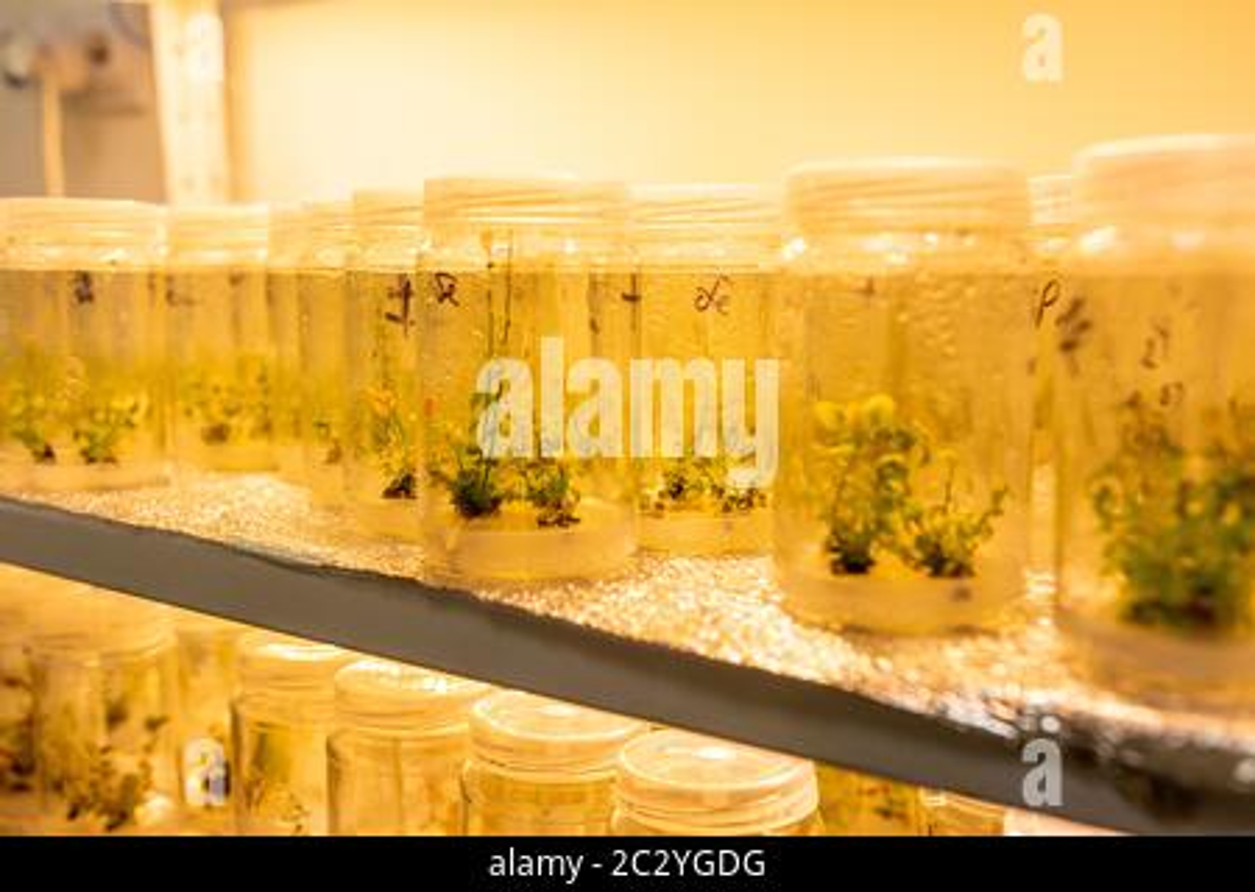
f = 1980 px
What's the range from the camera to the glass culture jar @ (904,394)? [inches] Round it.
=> It's about 23 inches away.
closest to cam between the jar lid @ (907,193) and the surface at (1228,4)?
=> It's the jar lid @ (907,193).
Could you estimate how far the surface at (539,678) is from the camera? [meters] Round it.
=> I'd estimate 0.58 meters.
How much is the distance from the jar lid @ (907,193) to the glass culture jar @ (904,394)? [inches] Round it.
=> Best guess: 2 inches.
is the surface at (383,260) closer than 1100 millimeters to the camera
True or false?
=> true
